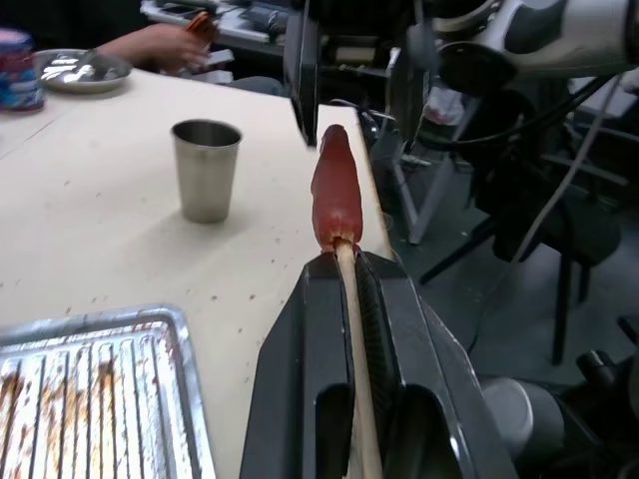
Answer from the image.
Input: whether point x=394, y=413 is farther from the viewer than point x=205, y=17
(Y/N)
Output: N
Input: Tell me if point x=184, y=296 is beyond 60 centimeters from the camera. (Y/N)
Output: N
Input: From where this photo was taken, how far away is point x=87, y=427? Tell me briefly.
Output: Seen from the camera, point x=87, y=427 lies at a depth of 21.1 centimeters.
